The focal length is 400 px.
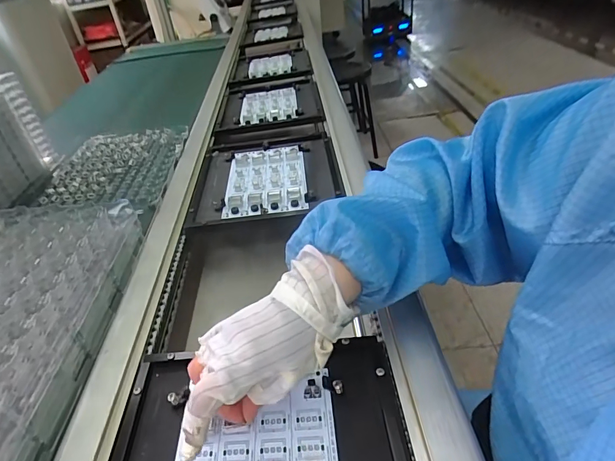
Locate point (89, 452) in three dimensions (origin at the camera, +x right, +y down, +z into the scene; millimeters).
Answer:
(-181, 184, 312)

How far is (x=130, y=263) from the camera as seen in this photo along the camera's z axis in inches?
19.13

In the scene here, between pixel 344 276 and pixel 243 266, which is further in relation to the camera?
pixel 243 266

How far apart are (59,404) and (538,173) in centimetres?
43.8

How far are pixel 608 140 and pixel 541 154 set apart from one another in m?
0.072

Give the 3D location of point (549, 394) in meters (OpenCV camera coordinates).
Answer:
(0.153, 0.105, 0.268)

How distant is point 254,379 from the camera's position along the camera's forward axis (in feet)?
0.905

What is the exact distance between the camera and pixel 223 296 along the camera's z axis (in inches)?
23.23

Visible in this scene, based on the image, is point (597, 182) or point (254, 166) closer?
point (597, 182)

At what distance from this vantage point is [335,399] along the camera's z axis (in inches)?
13.55

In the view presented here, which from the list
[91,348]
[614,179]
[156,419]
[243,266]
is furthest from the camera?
[243,266]

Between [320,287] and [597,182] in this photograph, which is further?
[320,287]

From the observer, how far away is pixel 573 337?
265 mm

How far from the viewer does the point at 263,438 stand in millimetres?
322

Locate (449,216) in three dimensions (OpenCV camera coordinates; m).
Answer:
(0.124, -0.013, 0.365)

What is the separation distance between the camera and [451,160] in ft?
1.181

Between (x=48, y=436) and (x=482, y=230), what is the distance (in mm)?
412

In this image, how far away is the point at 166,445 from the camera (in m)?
0.325

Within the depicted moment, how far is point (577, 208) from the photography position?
0.251 m

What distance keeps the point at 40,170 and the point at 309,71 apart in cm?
72.4

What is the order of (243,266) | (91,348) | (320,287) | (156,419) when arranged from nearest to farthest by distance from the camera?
(320,287), (156,419), (91,348), (243,266)

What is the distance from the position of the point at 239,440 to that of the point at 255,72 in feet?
3.441

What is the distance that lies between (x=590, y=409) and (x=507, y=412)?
92 mm
